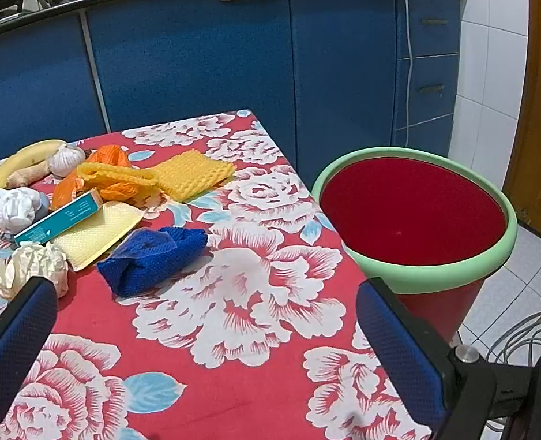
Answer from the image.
When you look at this picture and think about how far things are from the camera, which would you say is nearer, point (66, 48) or the blue cloth at (154, 259)?
blue cloth at (154, 259)

Would point (321, 128) be farther from the viewpoint than point (474, 183)? Return a boolean.
True

What's the z-distance of point (365, 198) from the camera (m)? Just the number.
0.489

Point (395, 28) and point (343, 166): which is further from the camera?
point (395, 28)

